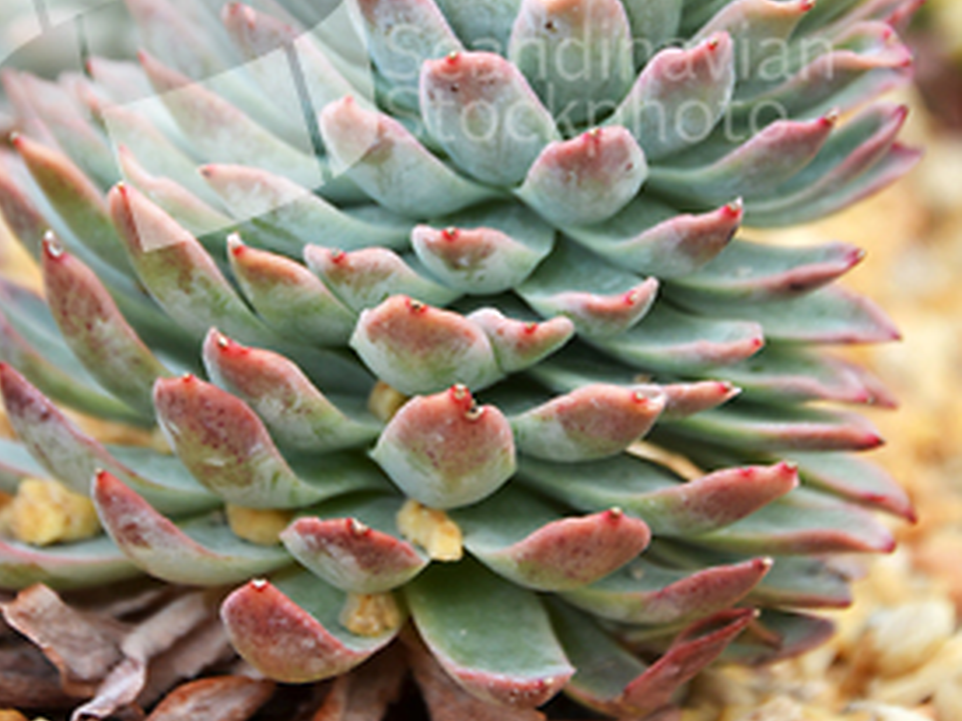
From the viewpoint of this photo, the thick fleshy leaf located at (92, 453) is 33.9 cm away.
